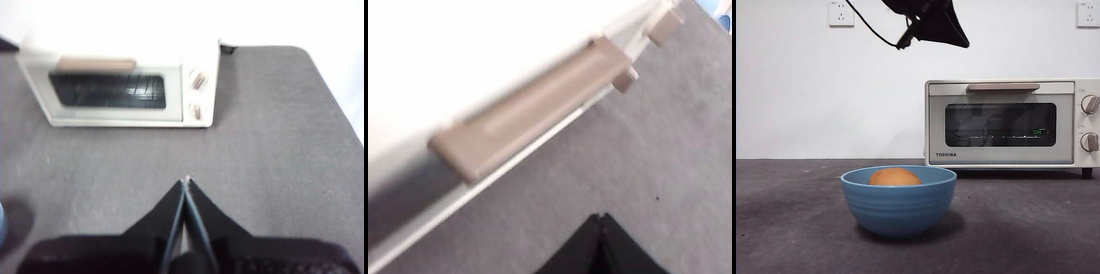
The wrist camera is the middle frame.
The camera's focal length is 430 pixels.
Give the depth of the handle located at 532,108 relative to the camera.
The depth is 8.7 inches.

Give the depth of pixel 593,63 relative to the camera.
The depth is 10.0 inches.

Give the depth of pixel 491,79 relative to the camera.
The depth is 8.2 inches.

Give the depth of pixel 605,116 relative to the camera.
The depth is 19.5 inches.

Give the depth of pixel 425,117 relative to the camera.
The depth is 7.4 inches.

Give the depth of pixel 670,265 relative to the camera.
The depth is 16.6 inches.

